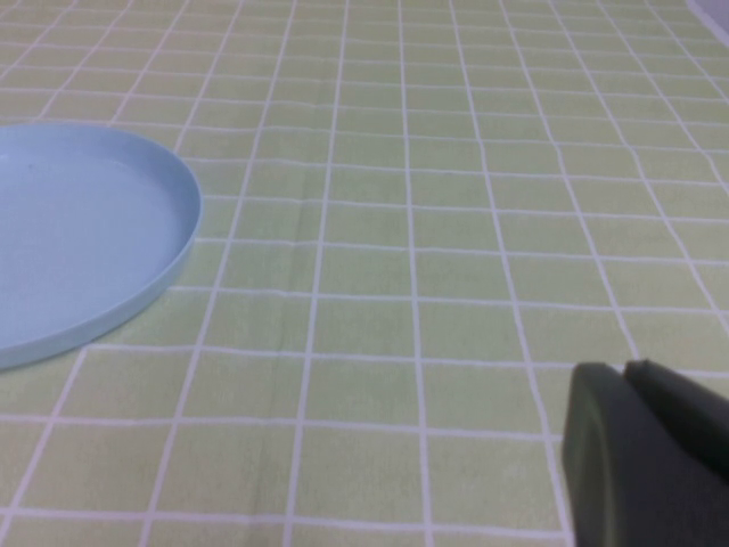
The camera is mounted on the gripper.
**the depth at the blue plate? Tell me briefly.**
37.1 cm.

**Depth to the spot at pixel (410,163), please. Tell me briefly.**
Roughly 44.9 cm.

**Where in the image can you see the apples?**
I can't tell, because I don't see any apples.

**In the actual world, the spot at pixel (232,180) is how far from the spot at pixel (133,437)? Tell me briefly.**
Around 19.5 cm.

